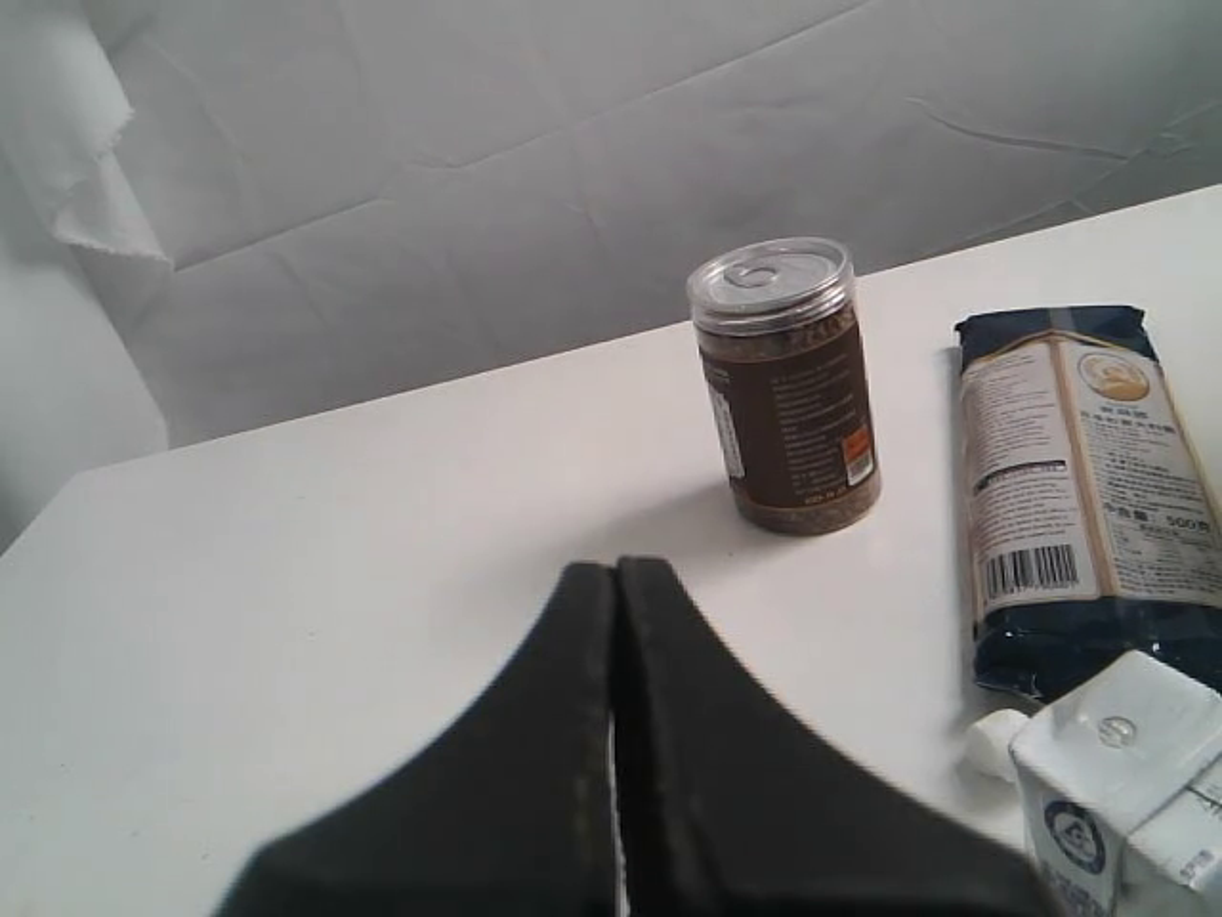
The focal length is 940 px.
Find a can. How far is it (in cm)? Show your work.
Pixel: (787, 383)
Endpoints: (763, 241), (812, 535)
Size in the image = √((812 − 763)² + (535 − 241)²) = 298 px
Physical size ≈ 13.2 cm
Depth = focal length × physical size ÷ size in the image = 940 × 13.2 ÷ 298 = 41.6 cm
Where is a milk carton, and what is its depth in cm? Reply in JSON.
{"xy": [1127, 767], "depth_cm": 20.9}
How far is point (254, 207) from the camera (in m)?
0.785
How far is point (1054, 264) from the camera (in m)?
0.578
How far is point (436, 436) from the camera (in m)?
0.603
